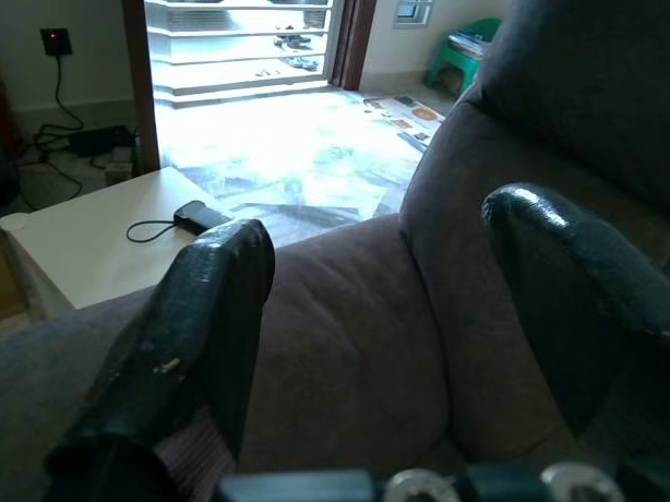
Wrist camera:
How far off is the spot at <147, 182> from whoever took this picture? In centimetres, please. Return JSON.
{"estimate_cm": 102.7}
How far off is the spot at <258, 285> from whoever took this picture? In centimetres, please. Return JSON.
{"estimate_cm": 9.0}
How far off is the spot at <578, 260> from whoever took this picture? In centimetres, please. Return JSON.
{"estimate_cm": 6.8}
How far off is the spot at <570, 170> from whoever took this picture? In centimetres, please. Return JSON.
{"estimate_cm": 41.6}
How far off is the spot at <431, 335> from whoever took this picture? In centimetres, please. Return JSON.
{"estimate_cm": 48.9}
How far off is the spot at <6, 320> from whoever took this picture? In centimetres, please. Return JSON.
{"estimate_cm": 101.8}
